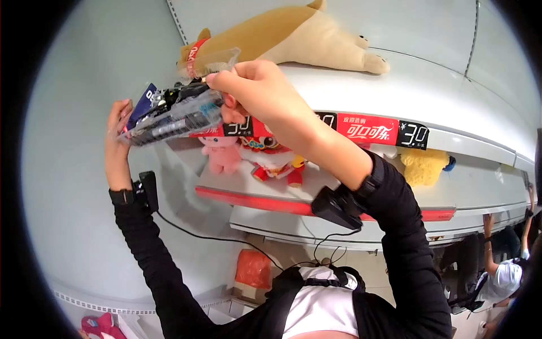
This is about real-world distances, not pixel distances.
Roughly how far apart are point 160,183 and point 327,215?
744 millimetres

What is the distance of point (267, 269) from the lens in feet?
3.987

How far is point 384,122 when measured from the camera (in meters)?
0.182

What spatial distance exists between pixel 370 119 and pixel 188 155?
571 millimetres

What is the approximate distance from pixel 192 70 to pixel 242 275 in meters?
1.409

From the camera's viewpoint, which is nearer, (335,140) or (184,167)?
(335,140)

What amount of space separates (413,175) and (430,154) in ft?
0.272

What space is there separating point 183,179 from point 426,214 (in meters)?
0.974

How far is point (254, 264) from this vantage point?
1.243 meters

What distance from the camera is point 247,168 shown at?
53.9cm

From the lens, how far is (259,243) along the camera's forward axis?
4.156 ft

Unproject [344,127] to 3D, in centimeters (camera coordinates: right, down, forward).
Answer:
(7.2, -4.9, 19.8)

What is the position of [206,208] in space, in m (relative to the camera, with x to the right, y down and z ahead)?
(-0.445, 0.235, 0.897)

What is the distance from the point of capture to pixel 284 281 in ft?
1.644

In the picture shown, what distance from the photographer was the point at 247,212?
76.7cm

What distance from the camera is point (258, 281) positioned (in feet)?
3.708

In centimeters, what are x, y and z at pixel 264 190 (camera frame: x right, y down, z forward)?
(-5.9, 6.6, 50.7)

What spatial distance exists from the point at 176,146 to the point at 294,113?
54.3 cm

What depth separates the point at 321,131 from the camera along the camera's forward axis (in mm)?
141
